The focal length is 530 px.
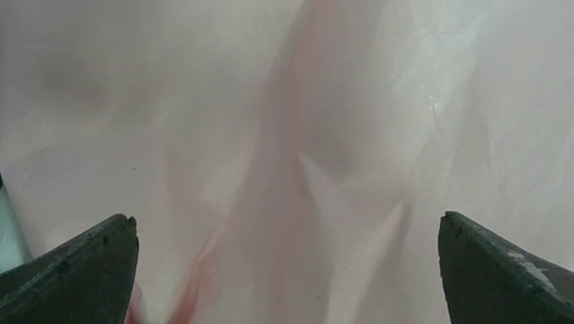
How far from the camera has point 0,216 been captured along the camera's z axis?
18.1cm

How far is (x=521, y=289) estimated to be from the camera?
94 millimetres

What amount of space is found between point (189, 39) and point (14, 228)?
9.5 cm

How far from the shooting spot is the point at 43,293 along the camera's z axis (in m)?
0.093

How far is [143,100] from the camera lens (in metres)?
0.206

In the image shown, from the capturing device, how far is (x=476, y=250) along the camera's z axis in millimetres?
117

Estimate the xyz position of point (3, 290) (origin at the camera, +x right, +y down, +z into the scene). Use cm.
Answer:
(-4.9, 2.2, 9.2)

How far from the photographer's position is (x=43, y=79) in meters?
0.183

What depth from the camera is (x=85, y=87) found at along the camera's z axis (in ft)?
0.633

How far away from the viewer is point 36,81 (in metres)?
0.182

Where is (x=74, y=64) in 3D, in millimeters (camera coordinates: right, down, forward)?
(-76, -35, 189)

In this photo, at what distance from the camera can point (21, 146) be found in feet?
0.601

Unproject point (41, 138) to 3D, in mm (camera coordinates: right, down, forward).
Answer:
(-86, -8, 187)
